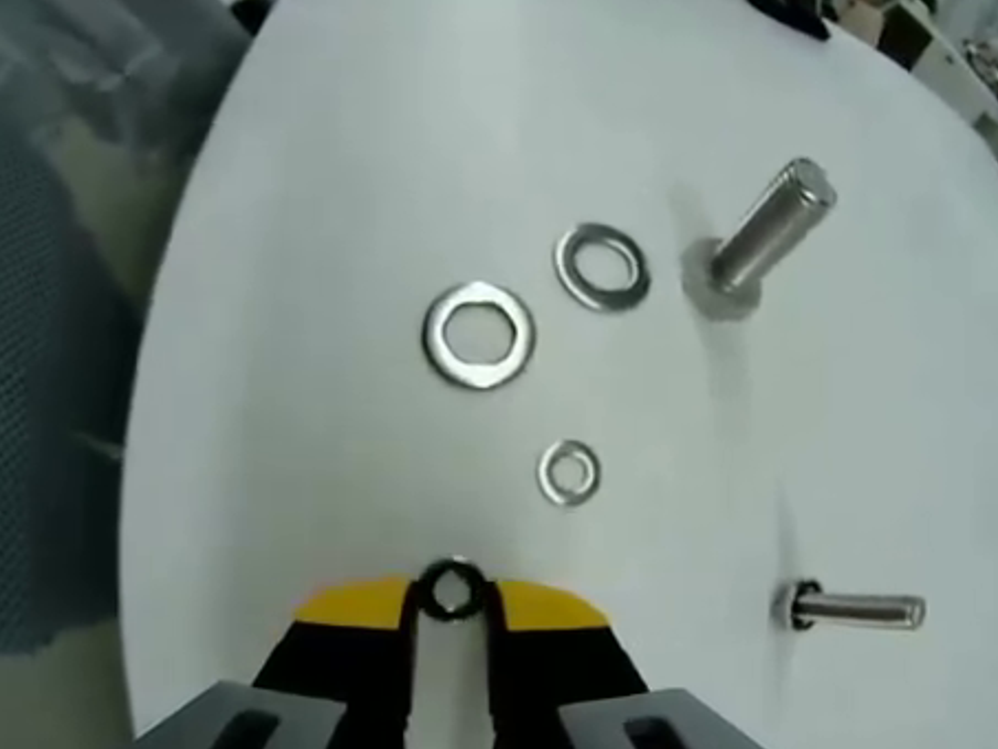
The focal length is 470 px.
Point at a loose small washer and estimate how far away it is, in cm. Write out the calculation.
Position in the image: (567, 476)
Edge pixels: (568, 441), (568, 505)
Size in the image = 505 - 441 = 64 px
Physical size: about 1.9 cm
Depth = focal length * physical size / size in the image = 470 * 1.9 / 64 = 14.0 cm
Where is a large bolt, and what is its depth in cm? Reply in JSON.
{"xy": [761, 232], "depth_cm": 11.4}
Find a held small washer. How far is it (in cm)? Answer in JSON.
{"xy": [454, 589], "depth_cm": 12.0}
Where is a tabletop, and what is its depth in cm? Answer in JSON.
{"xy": [375, 106], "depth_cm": 18.3}
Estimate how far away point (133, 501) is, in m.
0.127
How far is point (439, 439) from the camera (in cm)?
13.5
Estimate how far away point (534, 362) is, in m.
0.143
